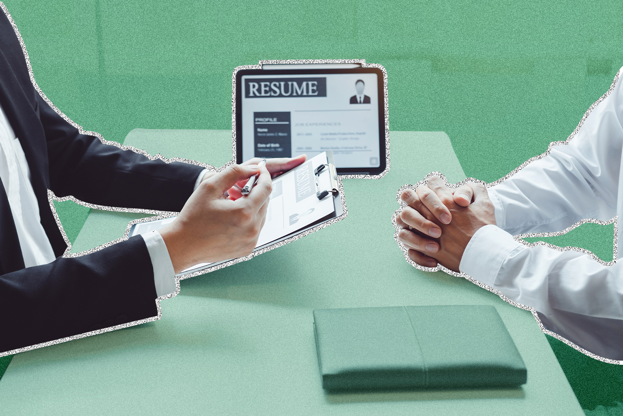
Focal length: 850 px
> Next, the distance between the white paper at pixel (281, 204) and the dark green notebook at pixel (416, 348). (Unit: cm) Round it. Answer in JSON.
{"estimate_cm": 31}
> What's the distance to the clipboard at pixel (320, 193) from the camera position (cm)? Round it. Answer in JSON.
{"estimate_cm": 112}
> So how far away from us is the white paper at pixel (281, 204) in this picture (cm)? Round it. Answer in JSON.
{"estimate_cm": 118}
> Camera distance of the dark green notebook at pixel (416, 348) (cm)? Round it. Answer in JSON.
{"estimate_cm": 98}
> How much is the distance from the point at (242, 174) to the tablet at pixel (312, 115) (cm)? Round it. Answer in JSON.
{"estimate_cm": 38}
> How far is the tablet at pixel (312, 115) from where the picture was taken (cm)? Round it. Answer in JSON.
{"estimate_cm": 144}
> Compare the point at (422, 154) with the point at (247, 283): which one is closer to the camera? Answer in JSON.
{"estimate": "point at (247, 283)"}
